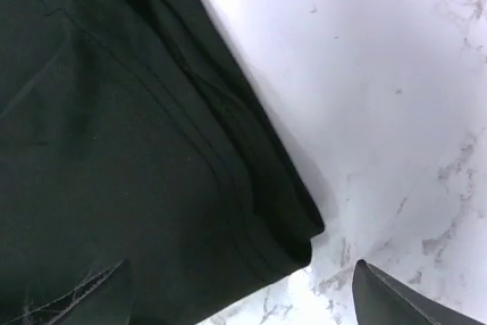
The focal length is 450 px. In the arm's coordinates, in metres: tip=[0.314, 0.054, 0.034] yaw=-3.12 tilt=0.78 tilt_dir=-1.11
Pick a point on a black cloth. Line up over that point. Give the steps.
Black cloth: pixel (80, 128)
Spot straight below the gripper: (264, 258)
Gap right in the picture ≈ -0.083 m
Gap up in the picture ≈ 0.049 m
Picture right, in the arm's axes = (cos(yaw), sin(yaw)) = (cos(-3.12), sin(-3.12)) = (-1.000, -0.022)
Picture up, in the arm's axes = (-sin(yaw), cos(yaw)) = (0.022, -1.000)
Move = gap right × picture right + gap up × picture up = -0.083 × (-1.000, -0.022) + 0.049 × (0.022, -1.000) = (0.084, -0.047) m
Goal = tip + move = (0.314, 0.054) + (0.084, -0.047) = (0.398, 0.007) m
Distance to move = √(0.084² + (-0.047)²) = 0.096 m
Lined up before the move (within 0.02 m)? 0.096 ≥ 0.02, so no
